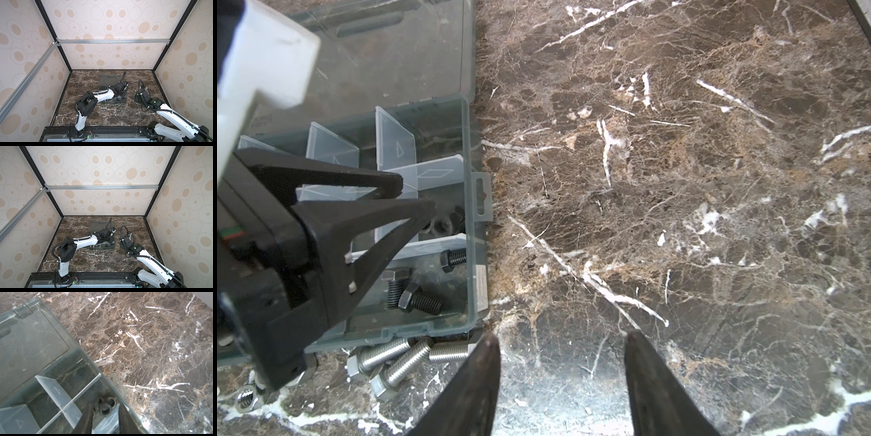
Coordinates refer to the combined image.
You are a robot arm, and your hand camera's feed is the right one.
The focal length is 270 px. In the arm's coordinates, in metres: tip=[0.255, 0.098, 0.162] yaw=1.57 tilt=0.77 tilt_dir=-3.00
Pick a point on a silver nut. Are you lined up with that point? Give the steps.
Silver nut: at (247, 398)
Spot straight below the gripper: (584, 308)
Offset right in the picture ≈ -0.312 m
Offset up in the picture ≈ -0.073 m
Picture right, in the arm's axes = (cos(yaw), sin(yaw)) = (cos(1.57), sin(1.57)) = (0.001, 1.000)
Picture up, in the arm's axes = (-sin(yaw), cos(yaw)) = (-1.000, 0.001)
Move = offset right × picture right + offset up × picture up = -0.312 × (0.001, 1.000) + (-0.073) × (-1.000, 0.001) = (0.073, -0.312) m
New position = tip + move = (0.255, 0.098) + (0.073, -0.312) = (0.328, -0.214) m
Distance to move = √(0.073² + (-0.312)²) = 0.320 m
Lined up (within 0.02 m)? 0.320 ≥ 0.02, so no
